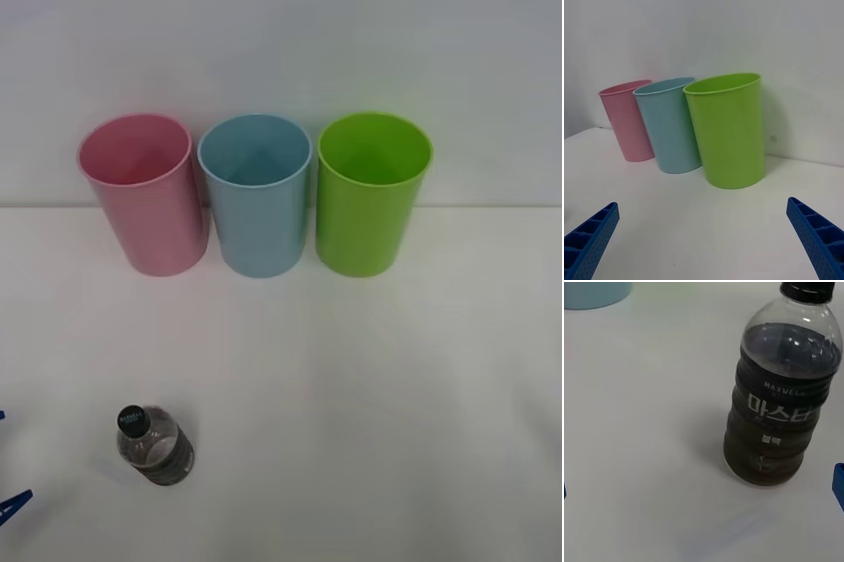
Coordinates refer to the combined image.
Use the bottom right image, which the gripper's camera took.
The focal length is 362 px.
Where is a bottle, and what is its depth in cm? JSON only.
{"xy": [781, 387], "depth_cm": 23.1}
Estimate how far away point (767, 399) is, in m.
0.241
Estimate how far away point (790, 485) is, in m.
0.300
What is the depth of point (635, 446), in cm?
32.3
